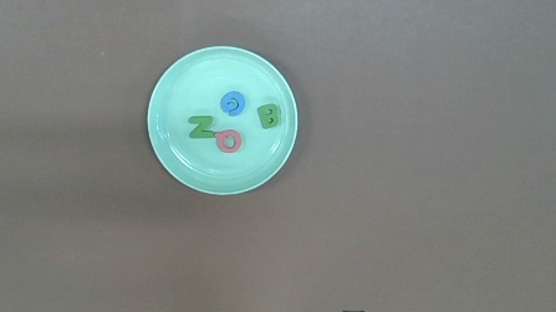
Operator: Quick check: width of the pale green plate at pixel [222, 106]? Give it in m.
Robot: 0.197 m
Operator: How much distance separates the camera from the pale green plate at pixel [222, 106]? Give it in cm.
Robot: 65.2 cm
